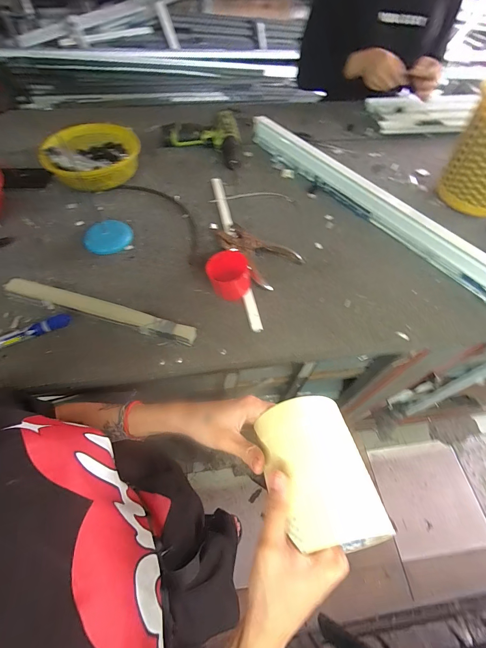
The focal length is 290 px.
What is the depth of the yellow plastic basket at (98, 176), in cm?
62.0
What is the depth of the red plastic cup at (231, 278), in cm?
48.3
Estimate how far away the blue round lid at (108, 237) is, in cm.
55.1
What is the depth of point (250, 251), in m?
0.536
